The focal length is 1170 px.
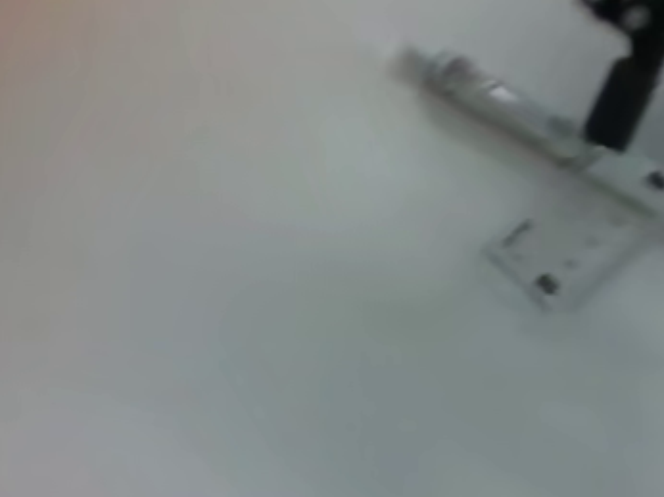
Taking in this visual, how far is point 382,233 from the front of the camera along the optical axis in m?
0.324

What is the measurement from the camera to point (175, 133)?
32.7cm

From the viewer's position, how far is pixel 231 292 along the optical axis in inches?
12.26

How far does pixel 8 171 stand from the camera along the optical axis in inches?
12.45

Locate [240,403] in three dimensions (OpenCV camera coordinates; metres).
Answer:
(-0.024, 0.040, 0.301)

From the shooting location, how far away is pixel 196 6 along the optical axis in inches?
13.48

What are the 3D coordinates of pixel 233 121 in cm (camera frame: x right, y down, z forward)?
(-2.8, -3.6, 33.1)

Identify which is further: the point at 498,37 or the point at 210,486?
the point at 498,37

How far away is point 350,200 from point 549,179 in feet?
0.188

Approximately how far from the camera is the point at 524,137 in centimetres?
33.7

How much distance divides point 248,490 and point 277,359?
3.5 cm

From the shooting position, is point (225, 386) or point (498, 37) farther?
point (498, 37)

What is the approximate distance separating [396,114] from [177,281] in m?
0.081

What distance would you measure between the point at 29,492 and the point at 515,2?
199 mm

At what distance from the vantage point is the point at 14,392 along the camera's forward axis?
29.4 cm

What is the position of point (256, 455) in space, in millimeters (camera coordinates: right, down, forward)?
(-19, 53, 296)

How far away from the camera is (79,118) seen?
32.5 cm

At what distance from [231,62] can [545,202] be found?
0.098 meters

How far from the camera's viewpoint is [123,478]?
29.0 cm

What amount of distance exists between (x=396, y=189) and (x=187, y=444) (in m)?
0.093
